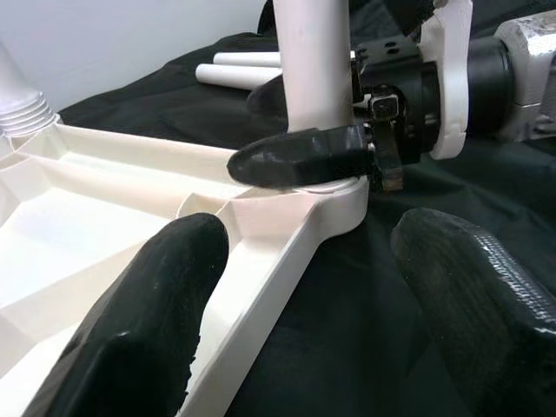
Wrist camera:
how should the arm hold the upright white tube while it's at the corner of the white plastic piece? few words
Firmly, keeping it upright

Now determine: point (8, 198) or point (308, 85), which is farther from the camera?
Point (8, 198).

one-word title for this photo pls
Assembly

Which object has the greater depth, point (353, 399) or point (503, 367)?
Point (353, 399).

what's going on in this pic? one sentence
A robot gripper with black fingers is gripping an upright white tube at the corner of a ribbed white plastic piece, with more white tubes lying on black fabric behind it.

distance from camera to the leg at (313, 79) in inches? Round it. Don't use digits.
Six inches.

